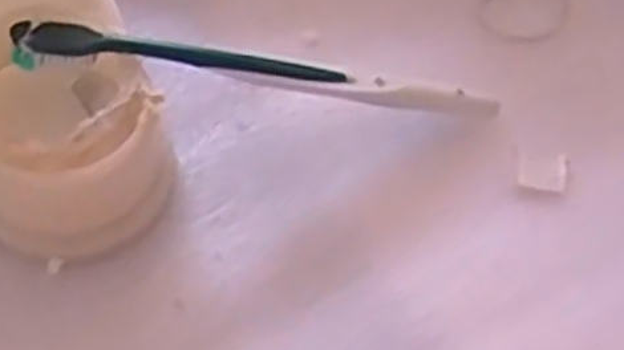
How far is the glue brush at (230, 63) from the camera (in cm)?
35.7
